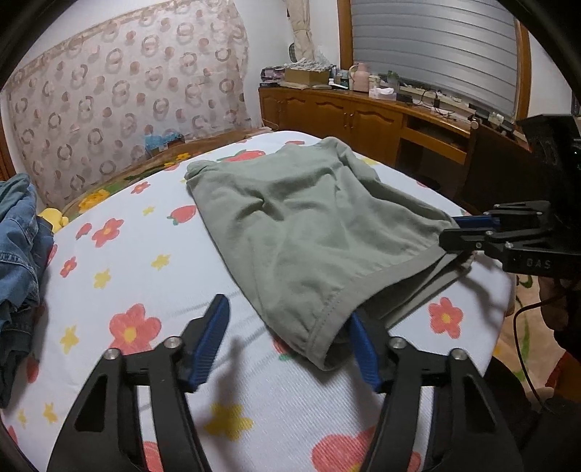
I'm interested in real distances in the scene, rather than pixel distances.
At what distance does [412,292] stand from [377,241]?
0.157 feet

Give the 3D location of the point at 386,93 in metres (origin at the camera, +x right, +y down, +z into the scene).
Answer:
(0.598, -0.893, 1.006)

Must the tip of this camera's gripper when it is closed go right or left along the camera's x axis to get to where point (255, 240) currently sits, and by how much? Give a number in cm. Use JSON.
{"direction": "left", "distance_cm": 2.2}

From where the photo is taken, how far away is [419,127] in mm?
967

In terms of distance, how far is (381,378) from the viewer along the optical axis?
61 mm

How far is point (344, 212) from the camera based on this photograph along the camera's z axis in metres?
0.192

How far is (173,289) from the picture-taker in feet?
0.526

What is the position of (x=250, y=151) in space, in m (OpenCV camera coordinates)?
(-0.058, -0.156, 0.348)

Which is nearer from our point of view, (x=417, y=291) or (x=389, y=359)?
(x=389, y=359)

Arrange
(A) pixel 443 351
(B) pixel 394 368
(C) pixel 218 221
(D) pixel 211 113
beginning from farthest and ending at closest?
(D) pixel 211 113 > (C) pixel 218 221 > (A) pixel 443 351 > (B) pixel 394 368

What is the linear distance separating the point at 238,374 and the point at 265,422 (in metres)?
0.034

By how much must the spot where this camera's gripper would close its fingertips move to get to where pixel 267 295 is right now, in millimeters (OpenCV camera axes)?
(-10, -5, 0)

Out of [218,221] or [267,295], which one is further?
[218,221]

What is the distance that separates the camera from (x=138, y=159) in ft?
5.048

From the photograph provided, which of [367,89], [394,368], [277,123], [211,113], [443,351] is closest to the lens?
[394,368]

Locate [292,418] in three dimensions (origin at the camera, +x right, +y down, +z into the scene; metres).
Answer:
(0.004, 0.094, 0.095)

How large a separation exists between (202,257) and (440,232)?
208mm

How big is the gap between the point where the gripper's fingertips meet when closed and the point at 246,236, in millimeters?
68

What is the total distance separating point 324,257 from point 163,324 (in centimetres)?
12.2

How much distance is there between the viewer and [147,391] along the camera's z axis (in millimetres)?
101

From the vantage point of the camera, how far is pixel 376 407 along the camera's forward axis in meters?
0.094

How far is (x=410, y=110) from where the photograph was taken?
2.940 ft

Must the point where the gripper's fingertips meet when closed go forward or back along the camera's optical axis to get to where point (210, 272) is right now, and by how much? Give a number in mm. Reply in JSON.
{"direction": "forward", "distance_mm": 40}

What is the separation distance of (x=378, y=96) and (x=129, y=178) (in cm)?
148.9

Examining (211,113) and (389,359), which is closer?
(389,359)

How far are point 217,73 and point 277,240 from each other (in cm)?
206.0

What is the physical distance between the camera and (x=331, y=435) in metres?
0.086
